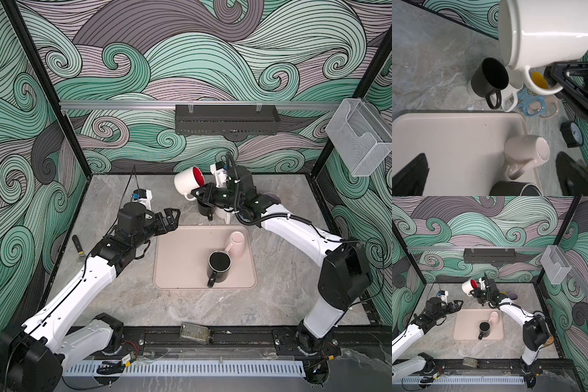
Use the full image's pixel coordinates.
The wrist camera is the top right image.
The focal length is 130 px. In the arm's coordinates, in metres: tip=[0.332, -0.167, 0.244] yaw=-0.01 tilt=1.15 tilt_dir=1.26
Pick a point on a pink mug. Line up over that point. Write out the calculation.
Pink mug: at (527, 151)
Going straight down, the gripper lands at: (422, 171)
Error right in the picture: about 0.212 m
Error up in the picture: about 0.039 m
Picture right, in the arm's axes = (cos(yaw), sin(yaw)) = (cos(-0.01), sin(-0.01)) = (1.000, -0.010)
Picture up, in the arm's axes = (-sin(yaw), cos(yaw)) = (0.010, 1.000)
Move = error right * picture right + error up * picture up = 0.212 * (1.000, -0.010) + 0.039 * (0.010, 1.000) = (0.212, 0.037) m
Target = tip + move = (0.332, -0.167) + (0.212, 0.037) = (0.544, -0.130) m
Distance to move = sqrt(0.212^2 + 0.037^2) = 0.215 m
Lined up before the move (within 0.02 m)? 0.215 >= 0.02, so no
